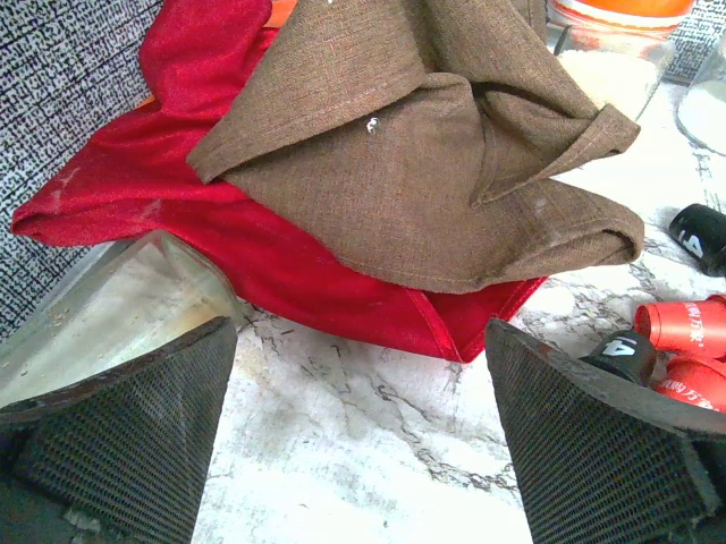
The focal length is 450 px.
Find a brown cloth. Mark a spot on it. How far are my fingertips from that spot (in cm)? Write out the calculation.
Where the fingertips would meet: pixel (344, 327), depth ≈ 15.0 cm
Brown cloth: pixel (404, 129), depth ≈ 24.1 cm
Ahead = object depth - fingertip depth = 24.1 - 15.0 = 9.1 cm
Right of the fingertips ≈ 2.9 cm
Down from the fingertips ≈ -9.6 cm
Total distance = √(ahead² + right² + down²) = √(9.1² + 2.9² + (-9.6)²) = 13.5 cm
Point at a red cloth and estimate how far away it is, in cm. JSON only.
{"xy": [129, 186], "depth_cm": 24.8}
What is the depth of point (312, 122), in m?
0.203
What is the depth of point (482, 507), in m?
0.194
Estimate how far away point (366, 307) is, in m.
0.231
